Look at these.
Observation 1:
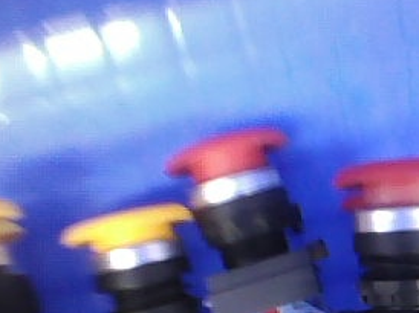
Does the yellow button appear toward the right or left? Left.
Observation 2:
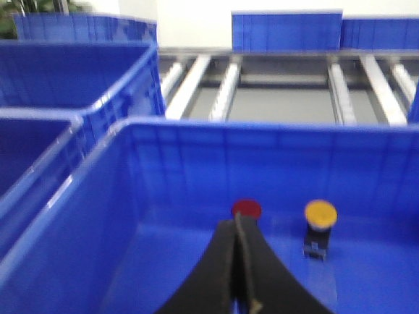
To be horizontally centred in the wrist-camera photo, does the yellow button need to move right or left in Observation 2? Left.
